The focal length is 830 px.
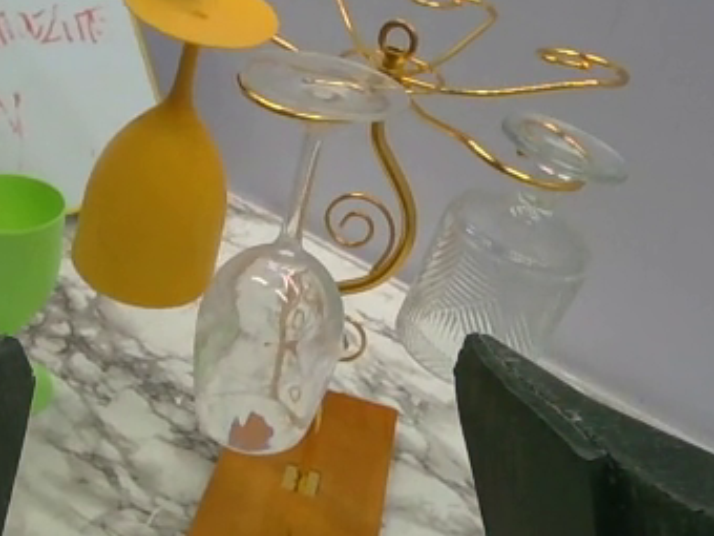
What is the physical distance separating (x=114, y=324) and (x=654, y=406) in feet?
1.629

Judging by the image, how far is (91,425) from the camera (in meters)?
0.607

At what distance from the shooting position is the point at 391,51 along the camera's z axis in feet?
1.389

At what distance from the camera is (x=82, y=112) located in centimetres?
84.2

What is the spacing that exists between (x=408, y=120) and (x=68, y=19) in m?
0.376

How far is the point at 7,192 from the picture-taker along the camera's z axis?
0.563 metres

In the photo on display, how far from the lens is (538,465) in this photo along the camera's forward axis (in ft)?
0.347

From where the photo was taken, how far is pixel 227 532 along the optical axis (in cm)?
52.8

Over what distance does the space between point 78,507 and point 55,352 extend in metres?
0.170

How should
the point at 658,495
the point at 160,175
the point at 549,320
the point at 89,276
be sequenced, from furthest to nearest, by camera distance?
1. the point at 89,276
2. the point at 160,175
3. the point at 549,320
4. the point at 658,495

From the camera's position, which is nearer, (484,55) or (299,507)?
(299,507)

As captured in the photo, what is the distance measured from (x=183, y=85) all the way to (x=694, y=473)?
0.360 m

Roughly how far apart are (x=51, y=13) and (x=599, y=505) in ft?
2.852

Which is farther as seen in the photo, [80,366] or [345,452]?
[80,366]

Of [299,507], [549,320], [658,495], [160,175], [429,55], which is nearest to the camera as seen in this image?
[658,495]

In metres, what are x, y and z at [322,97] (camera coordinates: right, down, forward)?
(-0.014, -0.067, 0.326)

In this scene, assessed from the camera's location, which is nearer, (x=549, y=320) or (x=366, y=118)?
(x=366, y=118)

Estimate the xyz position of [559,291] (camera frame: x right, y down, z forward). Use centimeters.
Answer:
(8.6, 1.0, 36.4)

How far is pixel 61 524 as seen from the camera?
0.525 meters

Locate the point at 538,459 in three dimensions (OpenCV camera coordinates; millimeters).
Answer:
(22, 24, 106)

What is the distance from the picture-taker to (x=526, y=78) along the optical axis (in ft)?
2.449

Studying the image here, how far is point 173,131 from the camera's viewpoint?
41.6 centimetres

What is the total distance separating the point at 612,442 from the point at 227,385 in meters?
0.297
